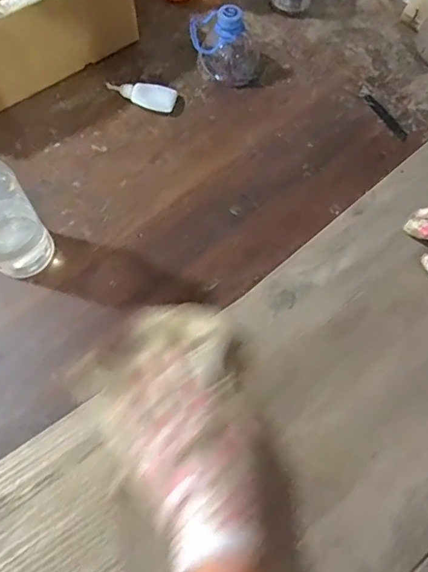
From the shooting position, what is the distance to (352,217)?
21.06 inches

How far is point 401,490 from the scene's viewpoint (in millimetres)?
407

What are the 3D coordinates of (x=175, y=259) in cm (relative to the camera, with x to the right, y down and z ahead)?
(-4.3, -3.1, 52.7)

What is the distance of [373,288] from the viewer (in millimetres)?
475

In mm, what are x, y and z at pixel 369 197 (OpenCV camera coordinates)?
(186, -106, 551)

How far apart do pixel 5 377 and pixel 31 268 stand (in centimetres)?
11.5

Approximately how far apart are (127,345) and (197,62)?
0.407 m

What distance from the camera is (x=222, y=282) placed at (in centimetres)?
52.2

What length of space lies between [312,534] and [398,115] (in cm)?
51.7

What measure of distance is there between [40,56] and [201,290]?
36.1 cm

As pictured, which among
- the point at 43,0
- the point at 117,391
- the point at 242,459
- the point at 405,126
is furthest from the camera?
the point at 405,126

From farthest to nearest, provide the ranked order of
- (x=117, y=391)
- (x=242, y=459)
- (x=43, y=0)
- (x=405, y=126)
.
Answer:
1. (x=405, y=126)
2. (x=43, y=0)
3. (x=117, y=391)
4. (x=242, y=459)

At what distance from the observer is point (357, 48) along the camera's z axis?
0.663m

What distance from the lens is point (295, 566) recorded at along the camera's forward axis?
0.379 metres

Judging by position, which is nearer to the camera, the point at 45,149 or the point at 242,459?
the point at 242,459

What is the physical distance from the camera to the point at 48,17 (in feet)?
1.817

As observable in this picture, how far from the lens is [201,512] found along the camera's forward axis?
35.9 cm

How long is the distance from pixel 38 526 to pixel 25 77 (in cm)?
49.6

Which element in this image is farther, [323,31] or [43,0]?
[323,31]

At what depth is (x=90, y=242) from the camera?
1.751 feet

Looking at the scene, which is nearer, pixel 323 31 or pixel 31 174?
pixel 31 174

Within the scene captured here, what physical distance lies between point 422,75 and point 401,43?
0.069 metres

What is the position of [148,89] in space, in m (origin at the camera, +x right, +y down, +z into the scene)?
(-0.086, -0.259, 0.607)
